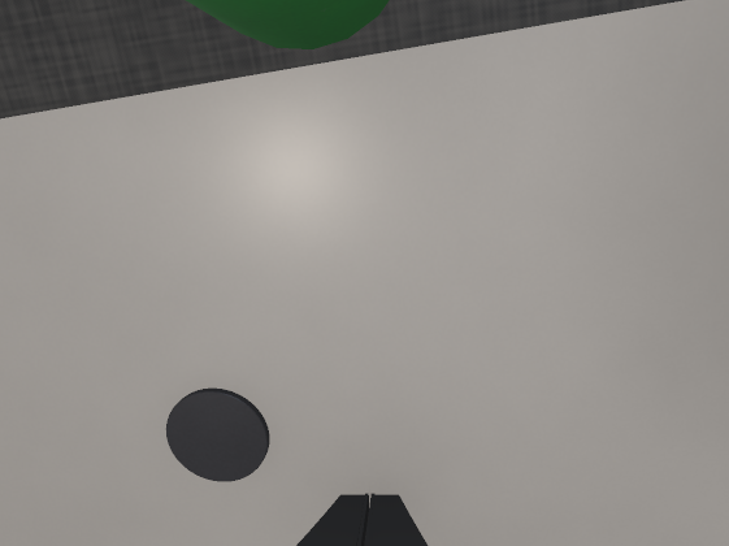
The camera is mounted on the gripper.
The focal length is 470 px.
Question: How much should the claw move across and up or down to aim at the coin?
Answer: Left 0.037 meters / up 0.019 meters.

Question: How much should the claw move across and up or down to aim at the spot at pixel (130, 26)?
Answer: Left 0.046 meters / up 0.110 meters.

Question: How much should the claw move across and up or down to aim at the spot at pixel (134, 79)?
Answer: Left 0.047 meters / up 0.100 meters.

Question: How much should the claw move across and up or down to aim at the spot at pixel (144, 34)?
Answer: Left 0.043 meters / up 0.109 meters.

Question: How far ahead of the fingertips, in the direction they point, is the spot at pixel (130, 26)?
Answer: 0.006 meters.

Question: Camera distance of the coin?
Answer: 0.115 meters.

